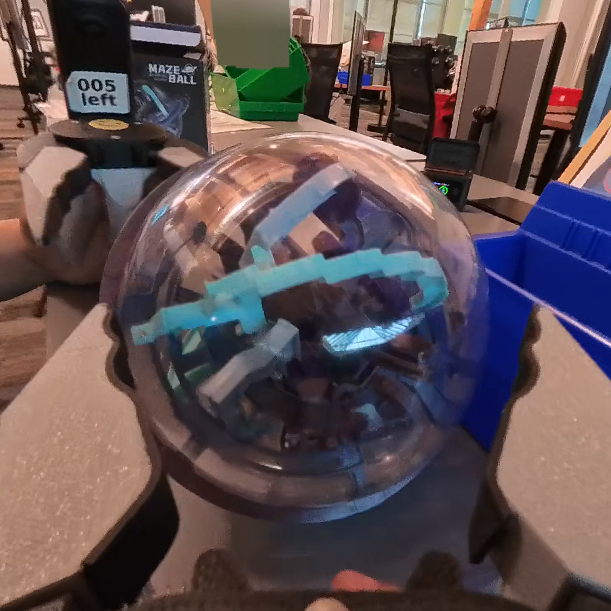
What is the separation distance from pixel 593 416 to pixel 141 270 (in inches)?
5.24

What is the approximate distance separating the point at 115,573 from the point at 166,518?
13 mm

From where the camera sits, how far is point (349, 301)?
0.135 meters

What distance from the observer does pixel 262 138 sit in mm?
174

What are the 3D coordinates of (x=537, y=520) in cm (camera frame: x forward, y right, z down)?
(6.2, 3.6, 3.3)

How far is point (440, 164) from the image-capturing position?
2.191ft

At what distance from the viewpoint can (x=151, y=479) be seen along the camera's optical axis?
0.071 metres

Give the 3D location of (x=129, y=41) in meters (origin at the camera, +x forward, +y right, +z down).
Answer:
(0.300, -0.115, -0.173)

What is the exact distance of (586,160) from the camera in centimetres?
41.3

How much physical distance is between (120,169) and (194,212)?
0.191 m

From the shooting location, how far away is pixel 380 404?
13.5 centimetres

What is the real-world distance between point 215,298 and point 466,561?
0.159 meters

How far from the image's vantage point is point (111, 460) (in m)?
0.074

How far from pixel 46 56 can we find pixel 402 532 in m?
4.117

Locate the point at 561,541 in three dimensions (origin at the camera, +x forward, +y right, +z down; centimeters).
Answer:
(5.9, 3.8, 3.5)

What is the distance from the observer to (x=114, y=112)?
0.327 metres

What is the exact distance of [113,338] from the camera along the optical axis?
0.108 meters
